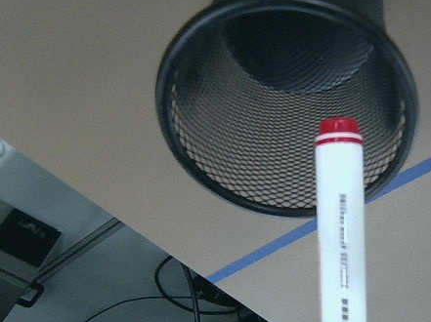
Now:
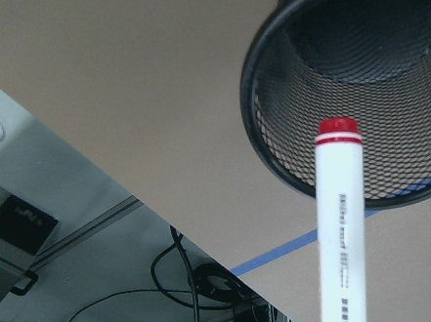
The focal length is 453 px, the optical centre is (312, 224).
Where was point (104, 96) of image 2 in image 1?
[62, 113]
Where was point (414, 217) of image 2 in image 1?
[381, 218]
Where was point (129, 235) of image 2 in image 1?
[131, 244]
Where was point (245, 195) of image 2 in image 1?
[212, 204]
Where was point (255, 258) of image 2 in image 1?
[229, 264]
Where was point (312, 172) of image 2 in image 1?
[247, 182]
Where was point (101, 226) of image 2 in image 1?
[103, 236]
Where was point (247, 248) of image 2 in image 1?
[220, 255]
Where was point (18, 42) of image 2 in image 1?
out of view
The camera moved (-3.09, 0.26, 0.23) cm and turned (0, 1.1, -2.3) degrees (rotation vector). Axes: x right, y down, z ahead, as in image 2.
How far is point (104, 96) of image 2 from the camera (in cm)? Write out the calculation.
In image 1: (62, 113)
Lens distortion: small
With the camera's turn undone = (62, 113) rotated by (0, -1.1, 2.3) degrees = (55, 102)
Disparity in x = 55 − 104 = -49 px
Pixels from centre = 55 − 312 = -257 px
Depth = (focal length × move right − pixels from centre × move ahead) ÷ disparity = (453 × (-3.09) − (-257) × 0.23) ÷ (-49) = (-1399.77 − (-59.11)) ÷ (-49) = -1340.66 ÷ (-49) = 27.4 cm
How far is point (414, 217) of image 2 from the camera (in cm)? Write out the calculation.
In image 1: (381, 218)
Lens distortion: small
With the camera's turn undone = (381, 218) rotated by (0, -1.1, 2.3) degrees = (372, 221)
Disparity in x = 372 − 414 = -42 px
Pixels from centre = 372 − 312 = 60 px
Depth = (focal length × move right − pixels from centre × move ahead) ÷ disparity = (453 × (-3.09) − 60 × 0.23) ÷ (-42) = (-1399.77 − 13.8) ÷ (-42) = -1413.57 ÷ (-42) = 33.7 cm
